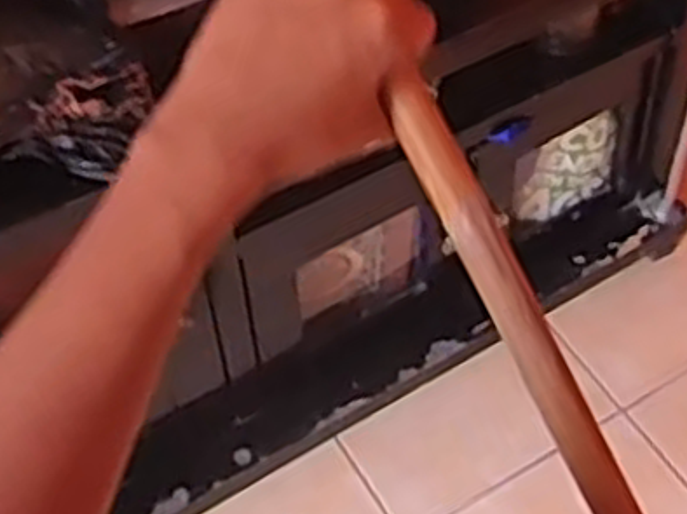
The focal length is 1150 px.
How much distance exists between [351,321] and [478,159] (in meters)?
0.313

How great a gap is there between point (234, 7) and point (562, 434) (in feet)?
0.814

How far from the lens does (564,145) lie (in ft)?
5.707

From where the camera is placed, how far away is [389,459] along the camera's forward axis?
5.666 ft

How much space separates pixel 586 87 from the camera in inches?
63.40

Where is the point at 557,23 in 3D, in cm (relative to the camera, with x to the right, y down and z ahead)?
(28.2, -30.9, 149.5)

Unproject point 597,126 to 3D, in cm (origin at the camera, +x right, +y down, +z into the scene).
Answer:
(38.7, -20.0, 172.5)

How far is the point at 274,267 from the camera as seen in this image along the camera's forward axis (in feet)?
4.873

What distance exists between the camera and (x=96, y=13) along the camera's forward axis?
1200mm

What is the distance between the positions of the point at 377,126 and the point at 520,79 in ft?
3.428

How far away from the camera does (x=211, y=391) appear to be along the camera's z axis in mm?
1587

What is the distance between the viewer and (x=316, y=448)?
172.3cm

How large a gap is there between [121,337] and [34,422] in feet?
0.139

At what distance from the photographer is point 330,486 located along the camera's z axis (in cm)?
172.3

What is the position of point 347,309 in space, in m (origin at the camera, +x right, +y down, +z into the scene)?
(0.008, 0.075, 1.678)

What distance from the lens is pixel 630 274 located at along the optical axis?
2024 mm
